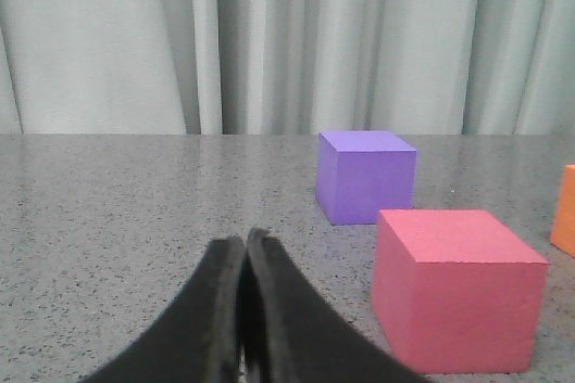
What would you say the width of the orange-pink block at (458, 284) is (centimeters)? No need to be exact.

8 centimeters.

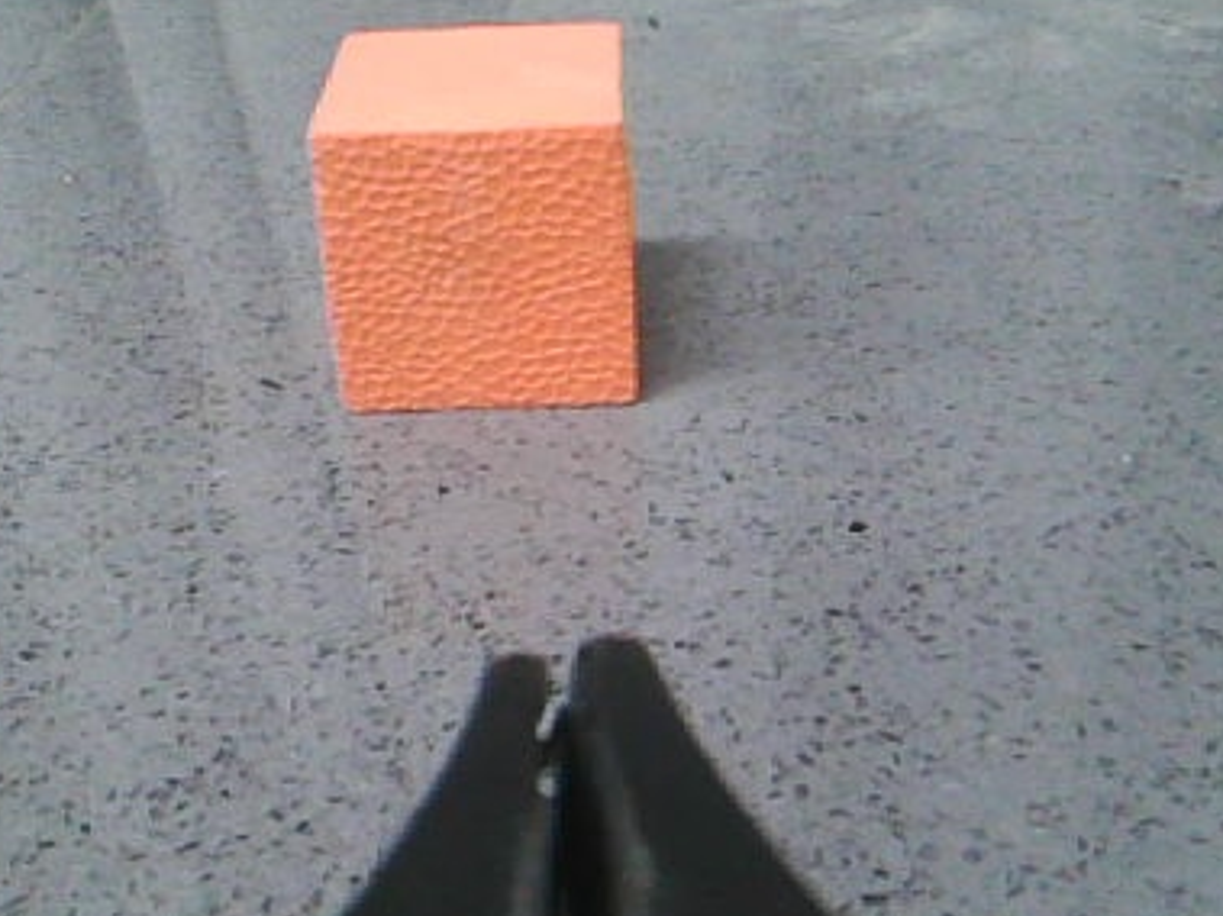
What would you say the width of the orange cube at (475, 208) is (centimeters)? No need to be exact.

6 centimeters.

